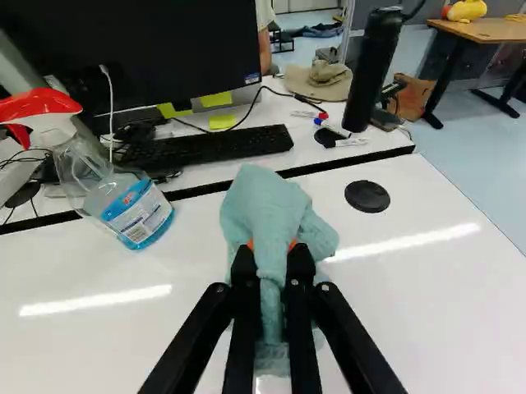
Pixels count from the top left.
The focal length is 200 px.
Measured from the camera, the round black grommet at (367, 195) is 41 centimetres away.
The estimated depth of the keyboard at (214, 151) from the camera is 50 centimetres.
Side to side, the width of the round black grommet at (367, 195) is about 9 centimetres.
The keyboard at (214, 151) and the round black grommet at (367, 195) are 38 centimetres apart.
